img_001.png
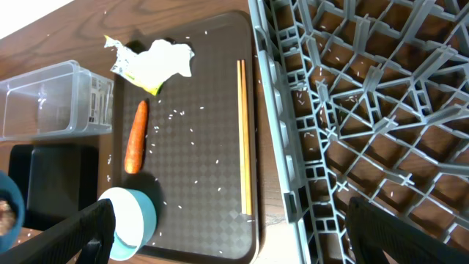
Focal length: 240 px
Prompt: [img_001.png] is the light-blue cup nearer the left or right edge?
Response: Left

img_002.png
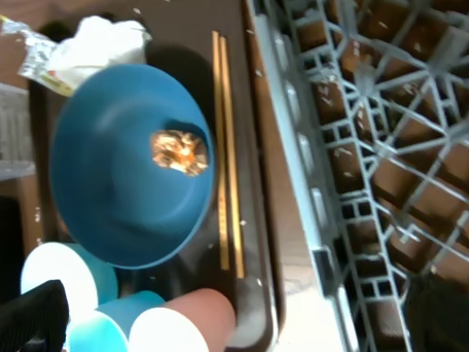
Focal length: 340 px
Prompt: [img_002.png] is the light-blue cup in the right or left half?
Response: Left

